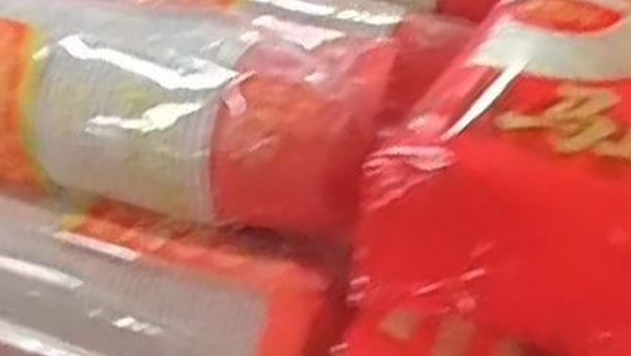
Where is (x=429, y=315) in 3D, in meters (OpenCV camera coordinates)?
(0.063, 0.075, 0.594)

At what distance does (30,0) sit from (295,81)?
24.5 centimetres

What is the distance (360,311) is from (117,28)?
270 mm

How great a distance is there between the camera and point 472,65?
632mm

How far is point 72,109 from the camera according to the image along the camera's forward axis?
2.284 feet

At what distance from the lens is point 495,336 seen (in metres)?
0.61

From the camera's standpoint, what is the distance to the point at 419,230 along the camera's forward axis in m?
0.58

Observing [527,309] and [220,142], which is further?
[220,142]

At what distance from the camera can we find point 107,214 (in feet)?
2.35

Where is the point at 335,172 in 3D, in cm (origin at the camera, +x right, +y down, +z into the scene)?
(1.2, -0.3, 65.2)

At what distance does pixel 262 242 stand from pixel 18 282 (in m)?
0.18

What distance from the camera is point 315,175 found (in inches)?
25.68

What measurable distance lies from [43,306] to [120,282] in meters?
0.07

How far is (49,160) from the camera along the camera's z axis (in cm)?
72.6

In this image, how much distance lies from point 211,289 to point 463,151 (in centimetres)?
20.1

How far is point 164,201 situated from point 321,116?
116 mm

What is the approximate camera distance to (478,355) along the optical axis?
1.978 ft

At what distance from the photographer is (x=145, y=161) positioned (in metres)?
0.67

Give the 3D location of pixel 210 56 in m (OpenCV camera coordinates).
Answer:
(-0.065, -0.075, 0.675)
